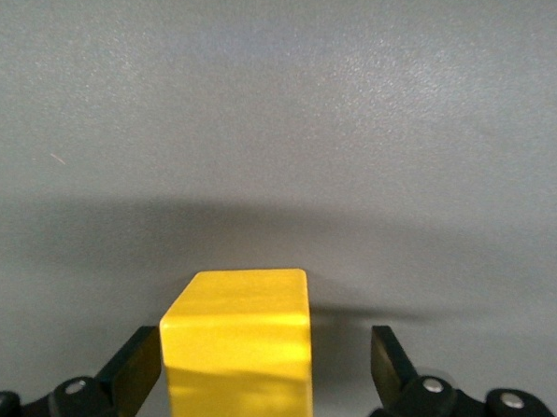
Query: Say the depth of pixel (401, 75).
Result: It's about 151 millimetres away.
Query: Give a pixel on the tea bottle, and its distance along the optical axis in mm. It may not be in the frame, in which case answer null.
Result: null
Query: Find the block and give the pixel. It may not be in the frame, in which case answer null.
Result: (238, 344)
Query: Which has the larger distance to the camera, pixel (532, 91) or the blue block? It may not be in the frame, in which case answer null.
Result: null
